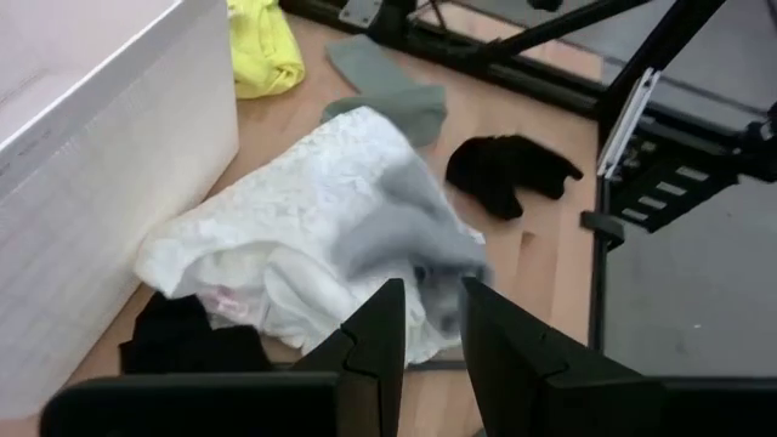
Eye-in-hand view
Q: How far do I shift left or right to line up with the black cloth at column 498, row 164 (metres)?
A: Right 0.122 metres
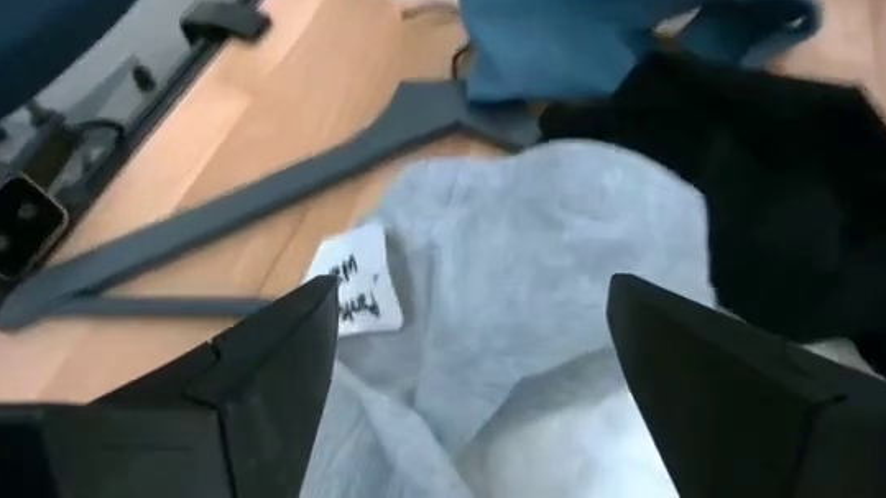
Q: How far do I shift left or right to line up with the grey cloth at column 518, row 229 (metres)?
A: Right 0.018 metres
